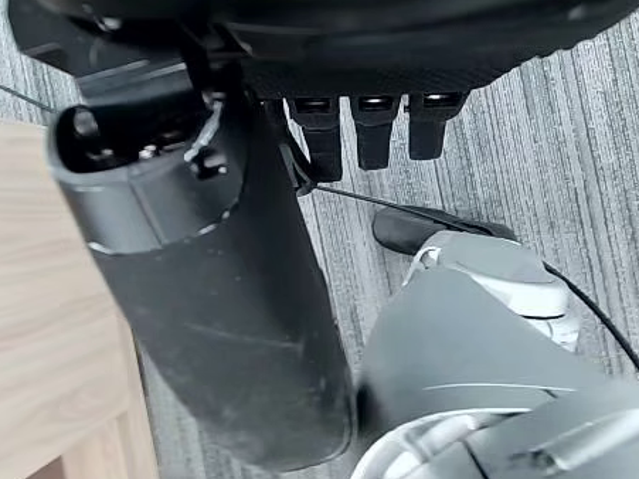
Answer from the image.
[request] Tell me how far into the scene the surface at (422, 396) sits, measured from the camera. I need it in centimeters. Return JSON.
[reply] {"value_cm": 13.0}
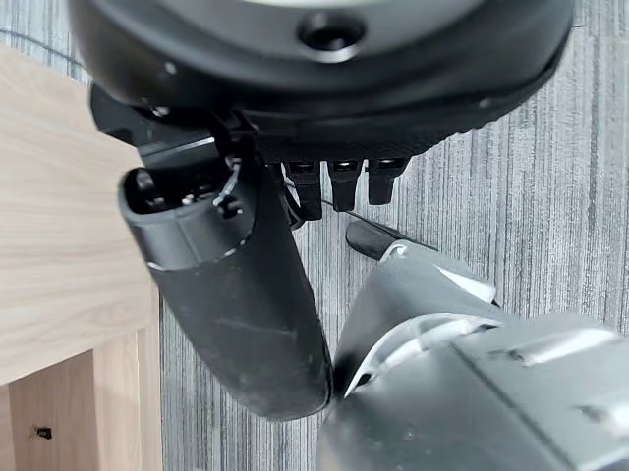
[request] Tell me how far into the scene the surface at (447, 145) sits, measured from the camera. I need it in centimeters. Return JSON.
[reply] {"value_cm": 51.3}
